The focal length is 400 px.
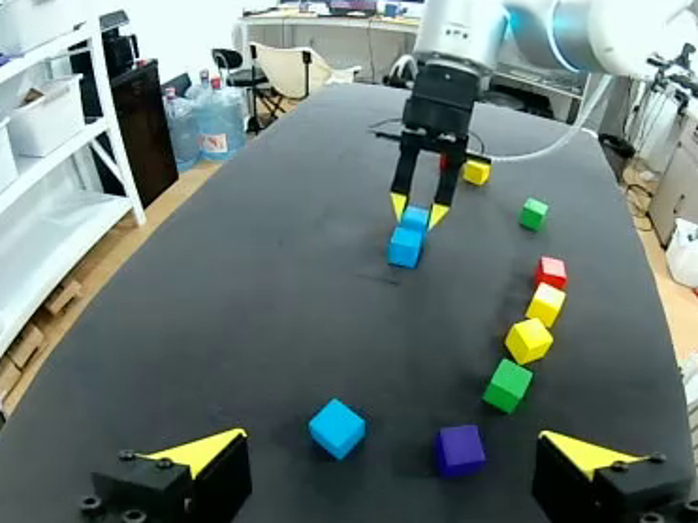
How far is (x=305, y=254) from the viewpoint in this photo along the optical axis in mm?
459

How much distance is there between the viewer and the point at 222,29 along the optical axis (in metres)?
2.51

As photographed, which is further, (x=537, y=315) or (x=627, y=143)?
(x=627, y=143)

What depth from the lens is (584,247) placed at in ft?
1.58

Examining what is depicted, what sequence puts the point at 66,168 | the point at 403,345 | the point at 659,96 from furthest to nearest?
the point at 659,96 > the point at 66,168 > the point at 403,345

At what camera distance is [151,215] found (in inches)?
72.19

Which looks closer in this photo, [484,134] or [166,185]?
[484,134]

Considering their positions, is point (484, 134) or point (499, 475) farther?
point (484, 134)

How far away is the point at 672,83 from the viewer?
1617mm

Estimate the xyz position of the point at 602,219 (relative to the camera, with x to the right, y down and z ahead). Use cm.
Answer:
(40.1, -7.6, 53.7)

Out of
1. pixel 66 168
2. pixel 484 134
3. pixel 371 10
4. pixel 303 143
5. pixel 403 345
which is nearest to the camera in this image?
pixel 403 345

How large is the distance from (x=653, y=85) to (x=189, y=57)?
3111 millimetres

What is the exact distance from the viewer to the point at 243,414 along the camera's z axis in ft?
1.02

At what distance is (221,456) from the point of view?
92mm

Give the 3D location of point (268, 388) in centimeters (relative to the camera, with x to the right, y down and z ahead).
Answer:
(-7.2, 10.9, 32.9)

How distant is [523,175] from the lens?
619 mm

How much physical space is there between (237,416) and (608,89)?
3235 mm

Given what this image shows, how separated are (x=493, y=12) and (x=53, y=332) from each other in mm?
1744

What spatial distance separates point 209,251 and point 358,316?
8.14 inches

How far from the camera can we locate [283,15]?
2429 mm

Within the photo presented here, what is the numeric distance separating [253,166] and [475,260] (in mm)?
382

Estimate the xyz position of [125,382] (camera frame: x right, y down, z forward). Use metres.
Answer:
(-0.219, 0.111, 0.326)

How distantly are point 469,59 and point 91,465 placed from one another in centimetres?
53.5
